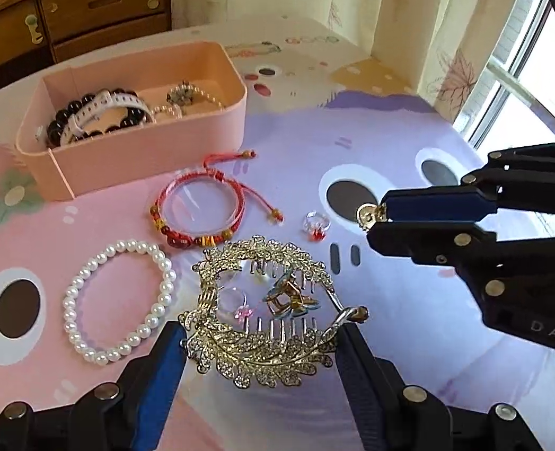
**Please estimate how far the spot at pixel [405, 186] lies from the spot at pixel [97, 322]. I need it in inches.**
9.6

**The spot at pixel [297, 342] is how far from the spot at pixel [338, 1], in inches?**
18.4

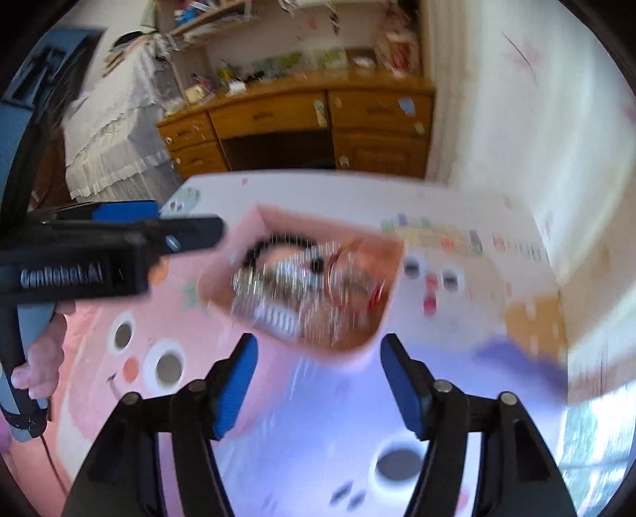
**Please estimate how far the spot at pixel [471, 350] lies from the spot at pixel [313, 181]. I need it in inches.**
12.5

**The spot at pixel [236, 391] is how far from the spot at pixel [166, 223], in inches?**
3.1

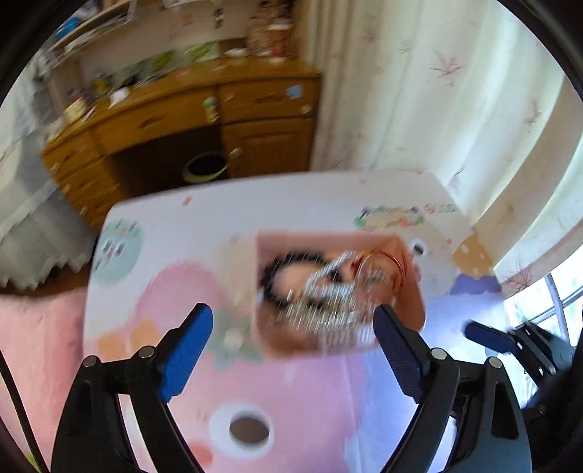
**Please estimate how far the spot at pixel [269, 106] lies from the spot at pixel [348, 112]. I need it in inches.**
11.4

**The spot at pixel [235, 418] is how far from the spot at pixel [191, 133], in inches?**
40.8

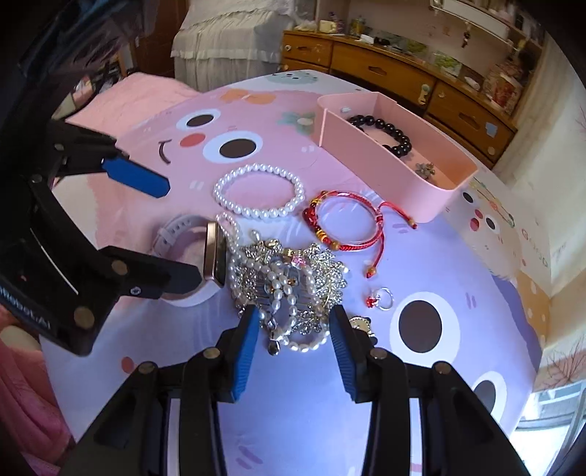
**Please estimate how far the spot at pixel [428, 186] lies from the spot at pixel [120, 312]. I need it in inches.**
10.2

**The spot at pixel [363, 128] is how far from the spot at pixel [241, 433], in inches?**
13.6

